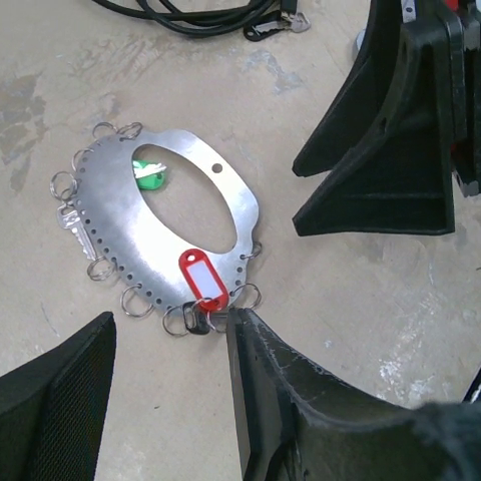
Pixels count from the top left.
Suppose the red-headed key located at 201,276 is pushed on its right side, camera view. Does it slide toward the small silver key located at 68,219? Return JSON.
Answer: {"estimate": "yes"}
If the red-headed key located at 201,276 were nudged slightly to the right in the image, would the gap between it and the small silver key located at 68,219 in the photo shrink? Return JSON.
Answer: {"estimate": "no"}
